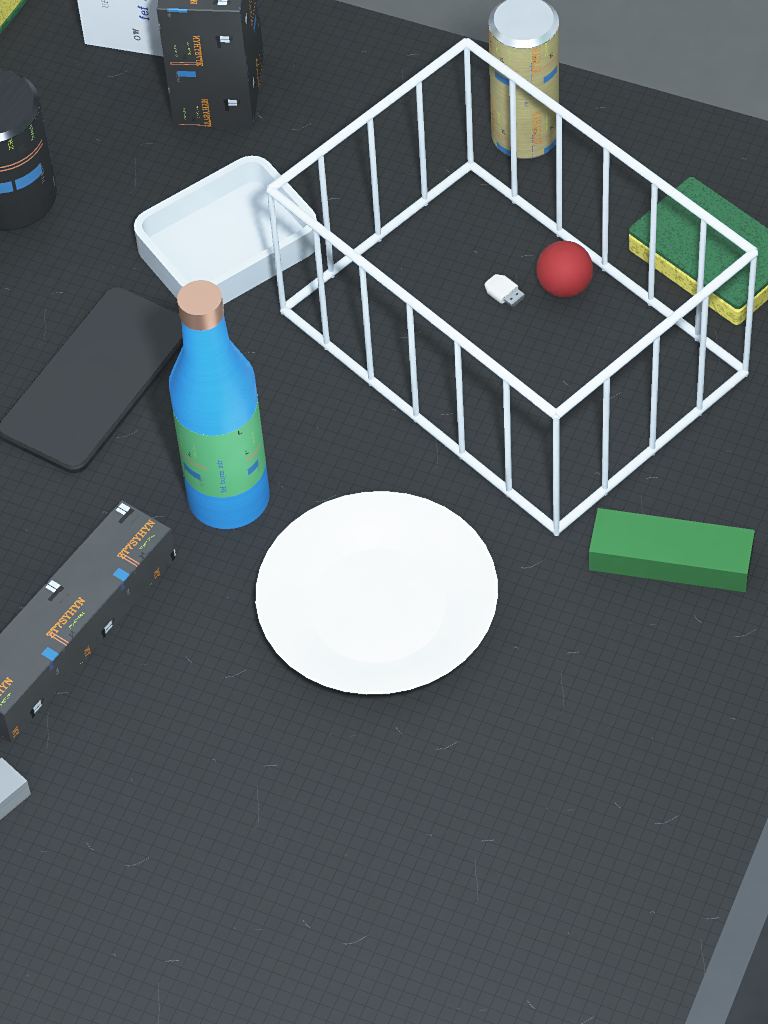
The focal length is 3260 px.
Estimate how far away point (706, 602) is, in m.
2.31
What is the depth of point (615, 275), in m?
2.47
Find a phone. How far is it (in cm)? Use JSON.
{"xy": [94, 380], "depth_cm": 243.2}
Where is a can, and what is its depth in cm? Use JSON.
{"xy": [535, 62], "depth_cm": 245.3}
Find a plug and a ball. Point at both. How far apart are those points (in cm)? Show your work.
Plug: at (504, 290), depth ~ 246.3 cm
Ball: at (564, 269), depth ~ 243.4 cm
Difference across the image ~ 4.6 cm
Depth difference = 246.3 - 243.4 = 2.9 cm
Straight-line distance = sqrt(difference across the image**2 + depth difference**2) = sqrt(4.6**2 + 2.9**2) = 5.4 cm
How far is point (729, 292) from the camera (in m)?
2.43
